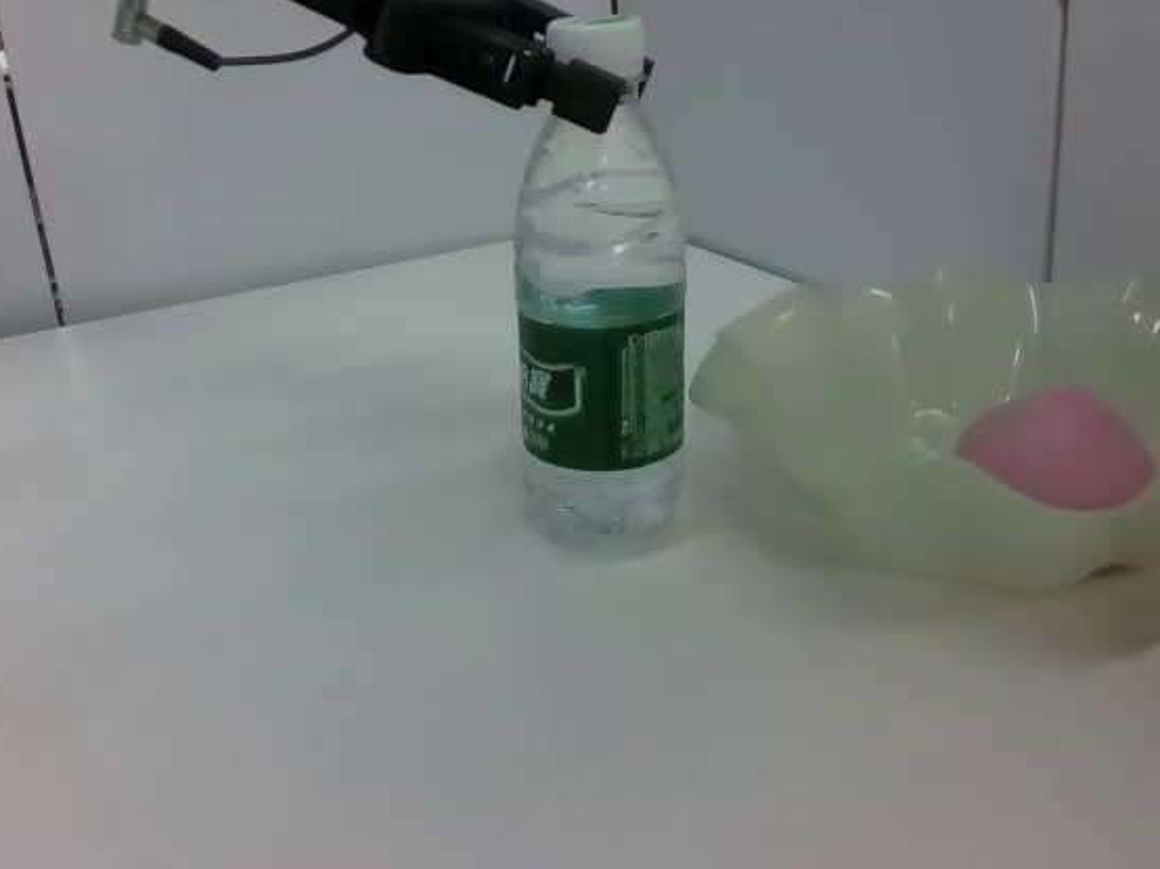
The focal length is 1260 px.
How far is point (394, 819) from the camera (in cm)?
33.4
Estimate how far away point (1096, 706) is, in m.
0.355
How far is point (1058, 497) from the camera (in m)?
0.411
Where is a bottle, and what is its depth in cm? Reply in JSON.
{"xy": [599, 250], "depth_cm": 41.9}
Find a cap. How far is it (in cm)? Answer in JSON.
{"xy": [612, 42], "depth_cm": 40.6}
